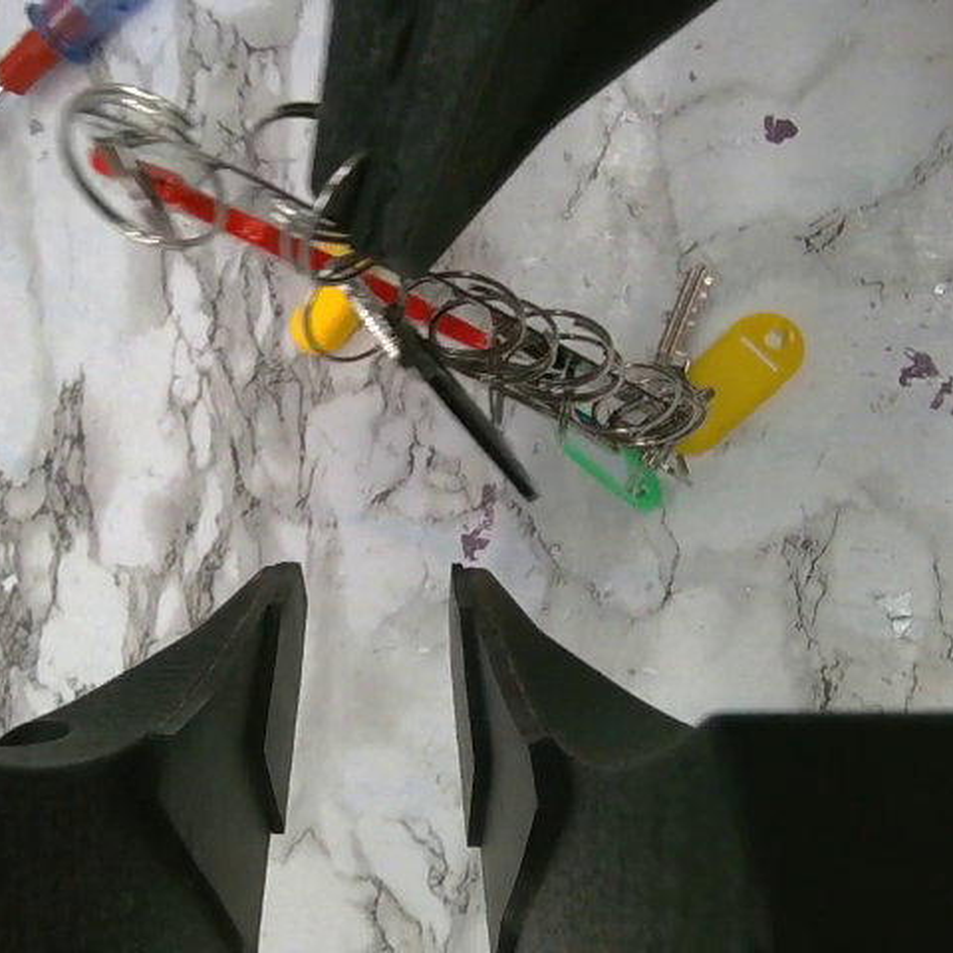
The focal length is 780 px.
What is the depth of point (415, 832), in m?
0.261
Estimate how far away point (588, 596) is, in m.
0.242
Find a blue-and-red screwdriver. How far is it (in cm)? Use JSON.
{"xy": [58, 44], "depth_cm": 29.0}
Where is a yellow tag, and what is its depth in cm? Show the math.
Location: (751, 362)
Edge pixels: (705, 353), (755, 407)
Size in the image = √((755 - 705)² + (407 - 353)²) = 74 px
Actual size ≈ 2.1 cm
Distance from the camera = focal length × actual size / size in the image = 780 × 2.1 / 74 = 22.1 cm
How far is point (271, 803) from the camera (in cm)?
11.9
